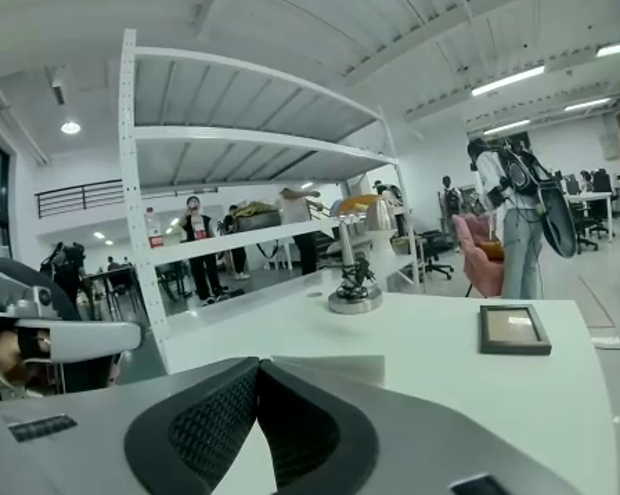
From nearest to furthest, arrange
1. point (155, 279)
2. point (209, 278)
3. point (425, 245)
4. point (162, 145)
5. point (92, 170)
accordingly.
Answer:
point (155, 279) → point (162, 145) → point (209, 278) → point (425, 245) → point (92, 170)

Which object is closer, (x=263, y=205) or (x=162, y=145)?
(x=162, y=145)

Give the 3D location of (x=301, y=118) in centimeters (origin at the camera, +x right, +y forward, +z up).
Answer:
(-3.5, 147.3, 99.3)

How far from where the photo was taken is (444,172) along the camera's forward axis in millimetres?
4315

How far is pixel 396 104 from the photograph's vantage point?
10.932ft

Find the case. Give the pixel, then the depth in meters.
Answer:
(338,367), 0.255 meters

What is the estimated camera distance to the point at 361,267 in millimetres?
560

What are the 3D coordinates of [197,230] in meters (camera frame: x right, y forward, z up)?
(-0.596, 0.999, 0.097)

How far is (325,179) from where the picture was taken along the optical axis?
6.231 feet

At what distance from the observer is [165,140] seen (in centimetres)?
54.4

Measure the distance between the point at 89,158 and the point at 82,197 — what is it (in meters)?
1.138

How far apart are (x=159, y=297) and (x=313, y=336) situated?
1.494 ft

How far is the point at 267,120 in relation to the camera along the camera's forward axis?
1.380 meters

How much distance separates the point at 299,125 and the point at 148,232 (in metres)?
1.403

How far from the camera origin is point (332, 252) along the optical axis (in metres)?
1.840

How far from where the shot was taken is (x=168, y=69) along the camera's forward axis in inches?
24.58

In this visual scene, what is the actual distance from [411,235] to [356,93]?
7.963 feet

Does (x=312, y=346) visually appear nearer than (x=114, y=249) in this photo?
Yes
